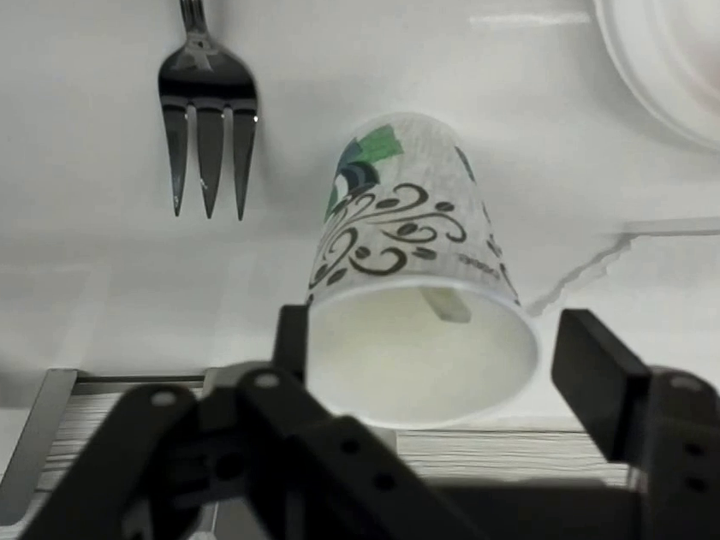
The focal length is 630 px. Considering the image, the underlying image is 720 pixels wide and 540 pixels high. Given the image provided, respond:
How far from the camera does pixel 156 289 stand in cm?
36.8

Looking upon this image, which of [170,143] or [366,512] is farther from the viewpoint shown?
[170,143]

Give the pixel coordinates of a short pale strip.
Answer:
(446, 305)

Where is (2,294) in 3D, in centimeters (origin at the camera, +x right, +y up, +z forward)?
(-22.0, -1.5, 37.2)

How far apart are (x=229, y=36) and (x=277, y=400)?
0.189 meters

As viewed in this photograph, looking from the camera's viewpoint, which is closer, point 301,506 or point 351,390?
point 301,506

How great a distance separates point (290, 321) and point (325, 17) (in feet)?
0.496

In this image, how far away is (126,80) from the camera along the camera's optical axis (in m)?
0.267

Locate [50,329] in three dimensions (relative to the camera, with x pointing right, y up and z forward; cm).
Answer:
(-20.3, -3.9, 39.8)

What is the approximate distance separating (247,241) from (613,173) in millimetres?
186

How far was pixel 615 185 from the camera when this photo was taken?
311mm

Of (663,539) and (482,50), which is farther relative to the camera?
(482,50)

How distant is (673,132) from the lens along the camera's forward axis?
28.9cm

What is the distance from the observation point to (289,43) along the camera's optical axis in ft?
0.844

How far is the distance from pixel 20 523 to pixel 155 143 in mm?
245

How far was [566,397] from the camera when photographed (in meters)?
0.163

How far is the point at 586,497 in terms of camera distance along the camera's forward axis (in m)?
0.095

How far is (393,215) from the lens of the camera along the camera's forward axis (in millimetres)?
216
